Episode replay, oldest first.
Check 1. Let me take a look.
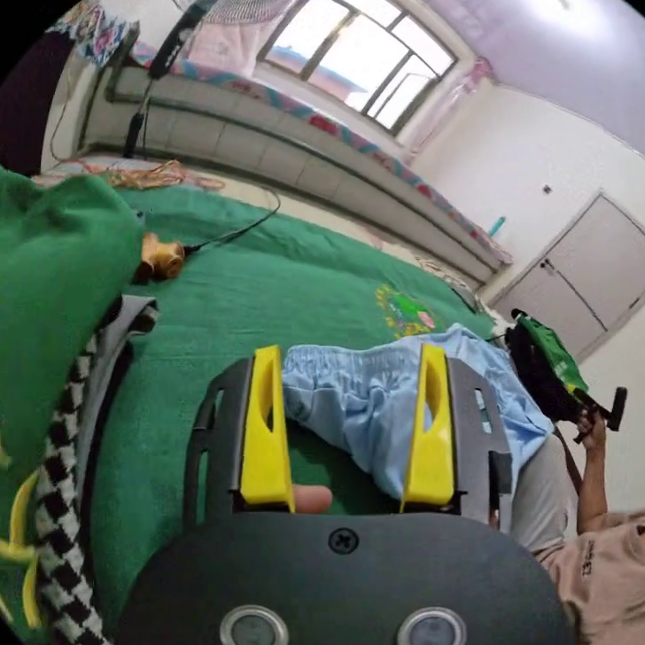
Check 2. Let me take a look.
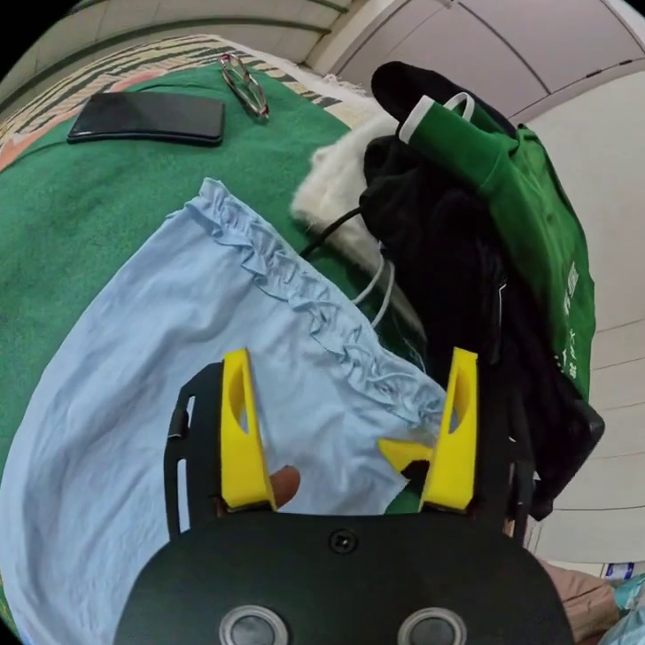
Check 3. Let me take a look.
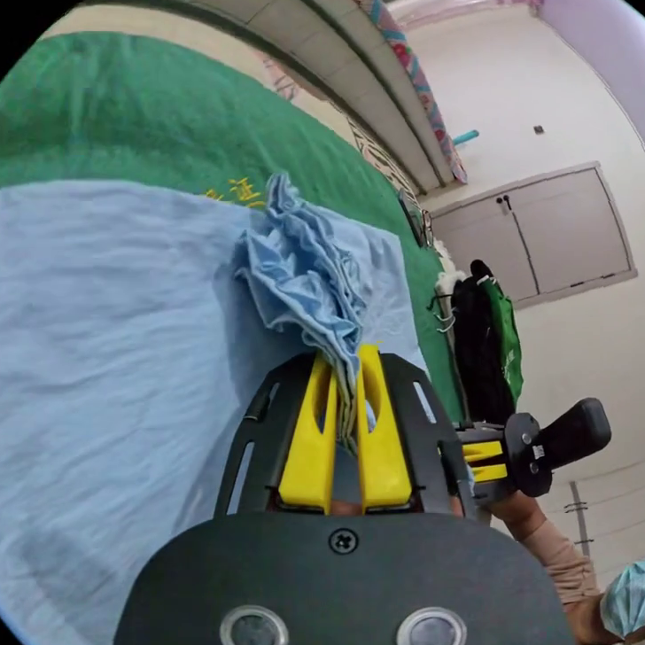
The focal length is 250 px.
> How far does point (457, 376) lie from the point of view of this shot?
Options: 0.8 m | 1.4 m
0.8 m
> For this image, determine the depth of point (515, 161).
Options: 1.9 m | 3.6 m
1.9 m
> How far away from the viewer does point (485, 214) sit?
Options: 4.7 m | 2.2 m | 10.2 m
2.2 m
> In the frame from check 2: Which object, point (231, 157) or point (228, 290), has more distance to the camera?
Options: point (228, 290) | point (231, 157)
point (231, 157)
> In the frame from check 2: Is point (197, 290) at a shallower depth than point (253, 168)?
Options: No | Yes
Yes
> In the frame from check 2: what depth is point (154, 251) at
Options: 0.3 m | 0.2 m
0.2 m
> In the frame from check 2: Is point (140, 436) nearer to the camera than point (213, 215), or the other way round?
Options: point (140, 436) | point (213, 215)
point (140, 436)
